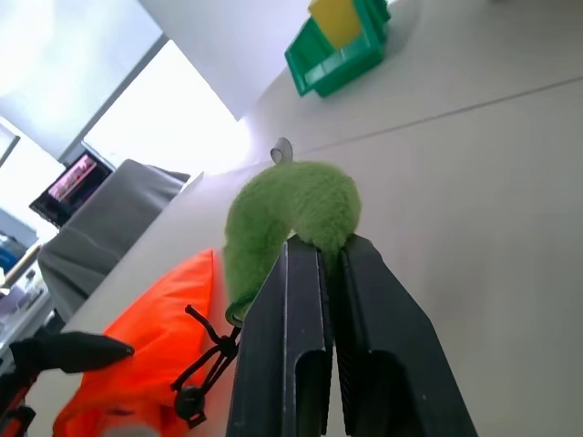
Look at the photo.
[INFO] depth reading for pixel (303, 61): 51 cm
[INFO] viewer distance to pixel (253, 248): 12 cm
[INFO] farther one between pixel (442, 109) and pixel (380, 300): Pixel (442, 109)
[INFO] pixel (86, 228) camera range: 91 cm
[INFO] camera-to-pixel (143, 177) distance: 101 cm
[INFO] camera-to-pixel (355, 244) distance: 8 cm
